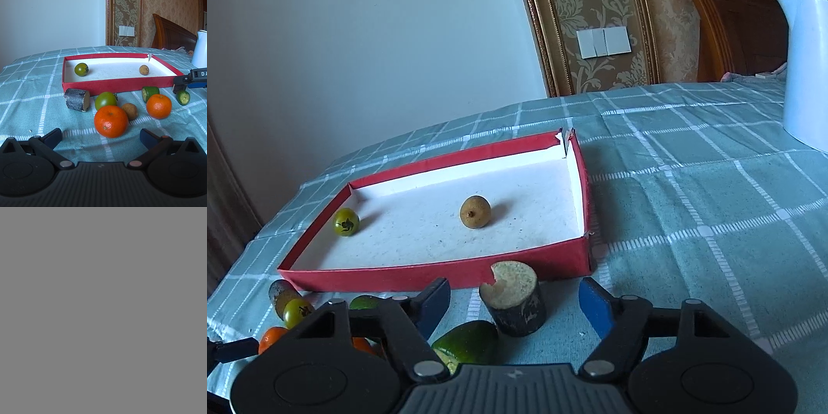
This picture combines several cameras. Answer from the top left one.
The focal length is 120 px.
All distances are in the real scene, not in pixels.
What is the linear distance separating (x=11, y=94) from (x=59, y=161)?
0.266m

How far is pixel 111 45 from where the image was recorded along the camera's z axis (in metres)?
0.870

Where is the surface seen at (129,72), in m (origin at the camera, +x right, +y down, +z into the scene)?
(0.076, -0.088, 0.328)

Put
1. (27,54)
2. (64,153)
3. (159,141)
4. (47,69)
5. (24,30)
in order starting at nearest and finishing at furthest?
(159,141)
(64,153)
(47,69)
(24,30)
(27,54)

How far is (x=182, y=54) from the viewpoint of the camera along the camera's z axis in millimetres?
774

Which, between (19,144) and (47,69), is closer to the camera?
(19,144)

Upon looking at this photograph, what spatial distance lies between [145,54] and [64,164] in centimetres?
45.1

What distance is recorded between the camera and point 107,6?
2.175 ft

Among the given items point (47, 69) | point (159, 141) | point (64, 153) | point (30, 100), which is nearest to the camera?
point (159, 141)

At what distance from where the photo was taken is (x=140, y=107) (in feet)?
0.678

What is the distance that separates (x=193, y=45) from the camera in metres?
1.648

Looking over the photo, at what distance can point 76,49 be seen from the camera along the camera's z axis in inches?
22.95

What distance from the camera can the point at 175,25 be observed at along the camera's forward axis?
114.5 cm

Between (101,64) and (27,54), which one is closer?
(101,64)

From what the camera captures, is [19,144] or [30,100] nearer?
[19,144]

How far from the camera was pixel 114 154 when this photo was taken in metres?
0.131

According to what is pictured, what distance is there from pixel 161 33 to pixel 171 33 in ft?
0.952

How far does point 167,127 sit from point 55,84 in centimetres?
25.4

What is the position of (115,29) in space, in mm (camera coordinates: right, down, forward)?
(95, -589, 813)

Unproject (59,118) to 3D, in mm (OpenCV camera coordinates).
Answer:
(-71, 24, 181)

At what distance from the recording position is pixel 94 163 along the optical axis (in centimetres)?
6.1

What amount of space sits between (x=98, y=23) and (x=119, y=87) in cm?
84.0

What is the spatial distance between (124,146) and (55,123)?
10.7cm
